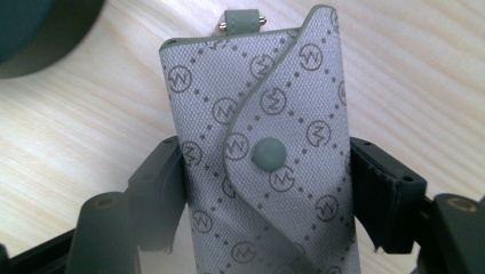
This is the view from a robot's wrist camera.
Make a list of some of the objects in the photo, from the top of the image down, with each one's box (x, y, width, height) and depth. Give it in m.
dark round object: [0, 0, 104, 79]; 0.106 m
dark round object: [253, 137, 33, 35]; 0.091 m

